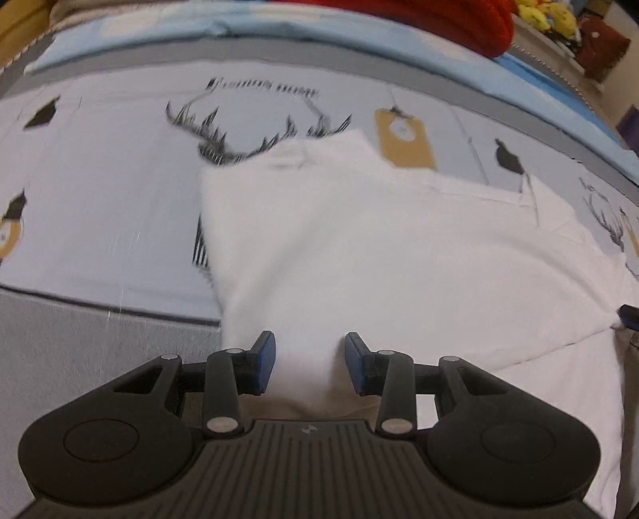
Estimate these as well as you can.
From the printed grey-blue bed sheet at 100,192 to pixel 458,394 it is 0.267 meters.
The real-world distance between pixel 456,346 and pixel 281,43 is approximately 0.435 meters.
The real-world distance between pixel 464,249 and pixel 167,365 is approximately 0.228 meters.
The printed grey-blue bed sheet at 100,192 and pixel 167,365 differ in depth, and the closer of them is pixel 167,365.
Along the camera's viewing axis, pixel 456,346 is 0.182 meters out.
The real-world distance between pixel 352,208 and pixel 368,109 is approximately 0.151 meters.
Pixel 352,208 lies at roughly 0.218 meters from the camera.
Looking through the camera, pixel 464,249 is about 0.225 meters away.
